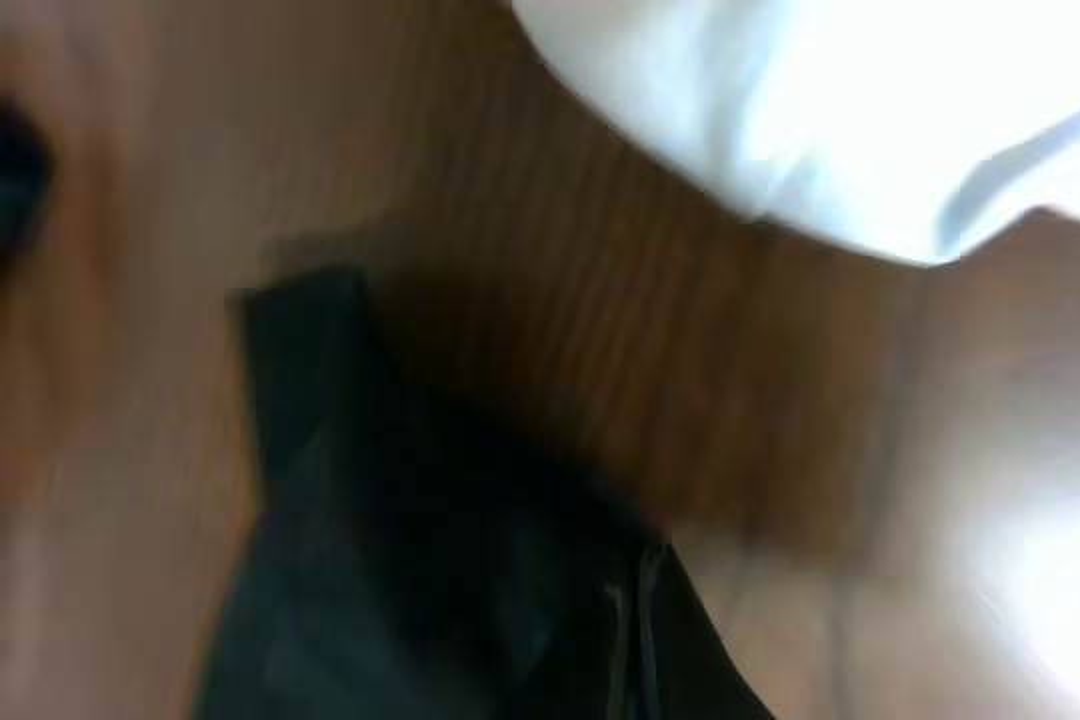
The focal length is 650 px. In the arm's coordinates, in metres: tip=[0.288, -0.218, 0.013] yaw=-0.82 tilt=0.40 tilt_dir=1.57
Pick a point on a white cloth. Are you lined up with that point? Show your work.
White cloth: at (961, 101)
Going straight down, the gripper lands at: (674, 527)
Gap right in the image: about 0.041 m
Gap up in the image: about 0.070 m
Image right, in the arm's axes = (cos(yaw), sin(yaw)) = (cos(-0.82), sin(-0.82)) = (0.682, -0.731)
Image up, in the arm's axes = (-sin(yaw), cos(yaw)) = (0.731, 0.682)
Move = gap right * image right + gap up * image up = 0.041 * (0.682, -0.731) + 0.070 * (0.731, 0.682) = (0.079, 0.018) m
Goal = tip + move = (0.288, -0.218) + (0.079, 0.018) = (0.367, -0.200) m
Distance to move = sqrt(0.079^2 + 0.018^2) = 0.081 m
Lined up (within 0.02 m)? 0.081 >= 0.02, so no
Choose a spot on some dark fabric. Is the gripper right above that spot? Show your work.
Dark fabric: at (401, 541)
Going straight down, the gripper lands at: (674, 527)
Gap right in the image: about -0.055 m
Gap up in the image: about -0.009 m
Image right, in the arm's axes = (cos(yaw), sin(yaw)) = (cos(-0.82), sin(-0.82)) = (0.682, -0.731)
Image up, in the arm's axes = (-sin(yaw), cos(yaw)) = (0.731, 0.682)
Move = gap right * image right + gap up * image up = -0.055 * (0.682, -0.731) + (-0.009) * (0.731, 0.682) = (-0.044, 0.034) m
Goal = tip + move = (0.288, -0.218) + (-0.044, 0.034) = (0.244, -0.184) m
Distance to move = sqrt((-0.044)^2 + 0.034^2) = 0.056 m
Lined up (within 0.02 m)? 0.056 >= 0.02, so no
